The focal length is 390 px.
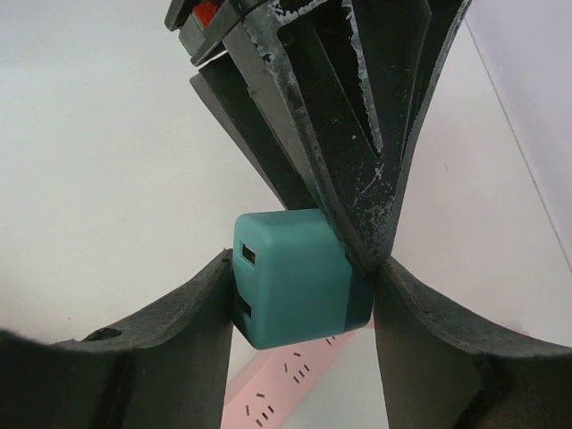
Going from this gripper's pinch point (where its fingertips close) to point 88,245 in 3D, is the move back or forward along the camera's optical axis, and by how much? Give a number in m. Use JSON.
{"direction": "forward", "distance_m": 0.152}

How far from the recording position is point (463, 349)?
2.43 inches

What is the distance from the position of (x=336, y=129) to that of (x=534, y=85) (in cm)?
61.6

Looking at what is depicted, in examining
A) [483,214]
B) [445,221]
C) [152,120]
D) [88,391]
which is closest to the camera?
[88,391]

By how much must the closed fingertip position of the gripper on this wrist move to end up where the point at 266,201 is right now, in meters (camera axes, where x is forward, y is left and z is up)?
(0.222, 0.026, 0.029)

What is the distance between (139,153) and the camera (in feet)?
1.100

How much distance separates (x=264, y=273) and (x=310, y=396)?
0.268 metres

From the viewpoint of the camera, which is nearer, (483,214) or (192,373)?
(192,373)

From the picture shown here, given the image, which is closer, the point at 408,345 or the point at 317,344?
the point at 408,345

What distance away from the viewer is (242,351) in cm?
32.6

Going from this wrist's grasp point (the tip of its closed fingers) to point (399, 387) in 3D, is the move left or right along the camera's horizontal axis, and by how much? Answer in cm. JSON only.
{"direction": "right", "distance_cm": 2.3}

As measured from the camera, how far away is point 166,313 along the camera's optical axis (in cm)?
9.0

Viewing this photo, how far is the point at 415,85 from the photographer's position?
115 mm

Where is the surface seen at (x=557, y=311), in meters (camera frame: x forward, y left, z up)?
(0.515, -0.382, -0.137)

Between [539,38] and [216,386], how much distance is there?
66.7 centimetres

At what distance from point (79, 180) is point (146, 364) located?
28.6cm

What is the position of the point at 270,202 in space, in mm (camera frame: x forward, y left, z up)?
(372, 14, 12)

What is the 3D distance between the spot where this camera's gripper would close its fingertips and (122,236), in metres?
0.213

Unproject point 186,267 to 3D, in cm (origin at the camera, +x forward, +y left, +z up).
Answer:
(32.6, 8.2, -4.4)

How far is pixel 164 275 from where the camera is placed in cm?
31.7

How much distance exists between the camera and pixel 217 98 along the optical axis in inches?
5.51

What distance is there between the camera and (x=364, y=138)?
0.369 ft

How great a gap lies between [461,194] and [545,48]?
0.273 m

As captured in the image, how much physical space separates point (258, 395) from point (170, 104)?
261 mm

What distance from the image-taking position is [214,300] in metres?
0.110

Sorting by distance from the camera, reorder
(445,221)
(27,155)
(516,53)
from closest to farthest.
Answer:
(27,155) < (445,221) < (516,53)

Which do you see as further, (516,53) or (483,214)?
(516,53)
